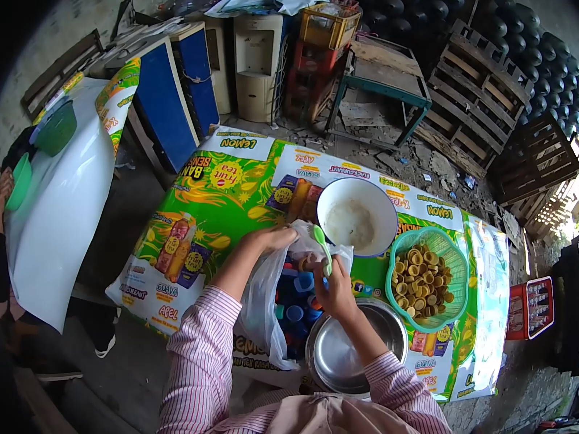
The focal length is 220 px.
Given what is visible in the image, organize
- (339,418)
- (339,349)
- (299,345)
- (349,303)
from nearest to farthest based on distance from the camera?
(339,418) < (349,303) < (299,345) < (339,349)

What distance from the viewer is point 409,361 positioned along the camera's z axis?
426mm

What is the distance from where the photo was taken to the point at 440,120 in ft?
5.414

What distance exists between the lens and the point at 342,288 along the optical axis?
0.340m

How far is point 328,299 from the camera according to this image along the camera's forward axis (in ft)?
1.143

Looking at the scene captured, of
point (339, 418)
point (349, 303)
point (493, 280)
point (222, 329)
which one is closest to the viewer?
point (339, 418)

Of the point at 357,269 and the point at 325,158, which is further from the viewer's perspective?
the point at 325,158

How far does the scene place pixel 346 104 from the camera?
77.51 inches

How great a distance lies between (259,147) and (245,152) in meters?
0.049

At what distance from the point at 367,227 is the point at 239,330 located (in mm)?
421

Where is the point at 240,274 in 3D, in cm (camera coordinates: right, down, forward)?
(-7.8, 8.8, 33.2)

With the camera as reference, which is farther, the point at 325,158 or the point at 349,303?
the point at 325,158

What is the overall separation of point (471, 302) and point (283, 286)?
2.005ft

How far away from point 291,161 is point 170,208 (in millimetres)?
390

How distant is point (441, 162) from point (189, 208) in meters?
2.168

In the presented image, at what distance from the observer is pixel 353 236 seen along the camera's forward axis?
56.6cm

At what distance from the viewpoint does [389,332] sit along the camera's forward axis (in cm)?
43.8

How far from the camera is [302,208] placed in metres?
0.596

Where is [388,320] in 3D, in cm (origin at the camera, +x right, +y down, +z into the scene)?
(23.2, 24.9, 45.3)

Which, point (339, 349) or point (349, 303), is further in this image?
point (339, 349)

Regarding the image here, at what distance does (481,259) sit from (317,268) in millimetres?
639

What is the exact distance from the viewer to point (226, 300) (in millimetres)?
302

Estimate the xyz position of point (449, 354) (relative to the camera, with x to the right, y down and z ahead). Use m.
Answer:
(0.444, 0.388, 0.416)
